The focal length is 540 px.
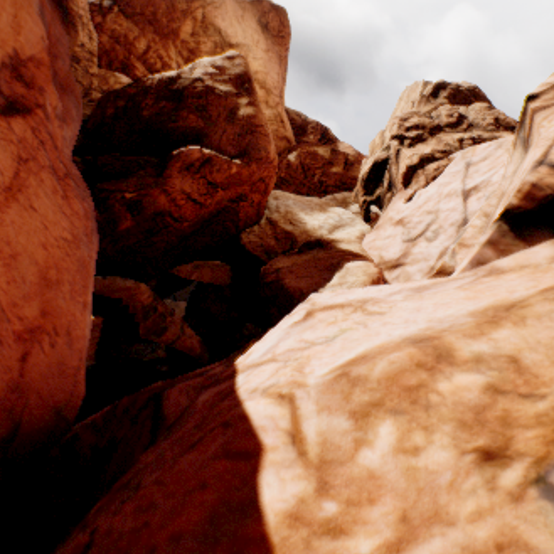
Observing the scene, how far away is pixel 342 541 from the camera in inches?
203

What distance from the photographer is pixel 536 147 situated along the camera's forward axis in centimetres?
897

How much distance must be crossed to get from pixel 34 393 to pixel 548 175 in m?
9.03

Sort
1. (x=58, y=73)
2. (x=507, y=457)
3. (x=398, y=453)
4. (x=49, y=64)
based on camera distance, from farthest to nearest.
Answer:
(x=58, y=73), (x=49, y=64), (x=398, y=453), (x=507, y=457)

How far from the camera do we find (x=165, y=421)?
8534 mm

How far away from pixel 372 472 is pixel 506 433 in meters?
1.35

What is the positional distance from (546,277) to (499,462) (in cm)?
297

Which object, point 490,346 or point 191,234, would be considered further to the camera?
point 191,234

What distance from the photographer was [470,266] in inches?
326

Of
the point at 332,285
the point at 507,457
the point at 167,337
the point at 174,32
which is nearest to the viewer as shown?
the point at 507,457

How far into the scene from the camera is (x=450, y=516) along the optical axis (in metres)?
5.00

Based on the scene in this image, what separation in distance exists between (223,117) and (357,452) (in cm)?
2494

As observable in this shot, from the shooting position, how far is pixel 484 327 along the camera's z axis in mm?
6334

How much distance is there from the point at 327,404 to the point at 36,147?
782 cm

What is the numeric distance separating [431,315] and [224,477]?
322 centimetres

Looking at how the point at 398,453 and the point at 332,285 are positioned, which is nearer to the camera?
the point at 398,453

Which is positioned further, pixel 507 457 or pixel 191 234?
pixel 191 234

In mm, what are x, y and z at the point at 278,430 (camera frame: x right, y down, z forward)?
(54, 1580, 6113)

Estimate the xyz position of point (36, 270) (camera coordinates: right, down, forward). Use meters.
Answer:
(-4.14, -0.21, 9.87)

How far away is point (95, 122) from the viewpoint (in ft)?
100

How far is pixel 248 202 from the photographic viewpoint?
31108mm

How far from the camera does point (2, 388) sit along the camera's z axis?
28.7 ft

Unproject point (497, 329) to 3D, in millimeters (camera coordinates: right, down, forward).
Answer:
(2600, 577, 6269)
